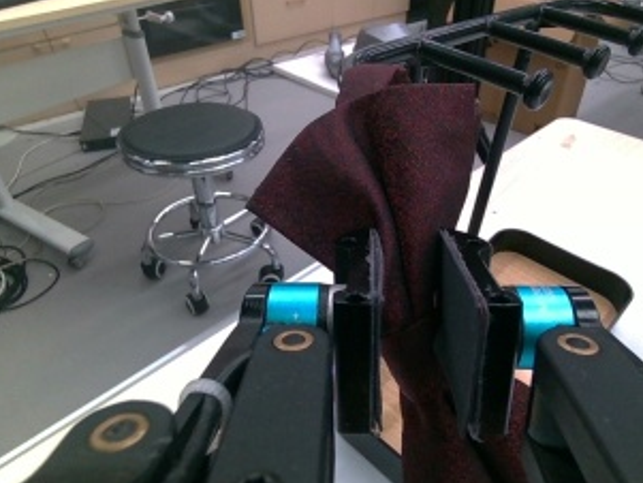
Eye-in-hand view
Which object has the greater depth, the point at (105, 125) or the dark red cloth @ (391, 174)? point at (105, 125)
Do you have the rack in sight? yep
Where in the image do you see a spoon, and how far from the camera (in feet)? not found
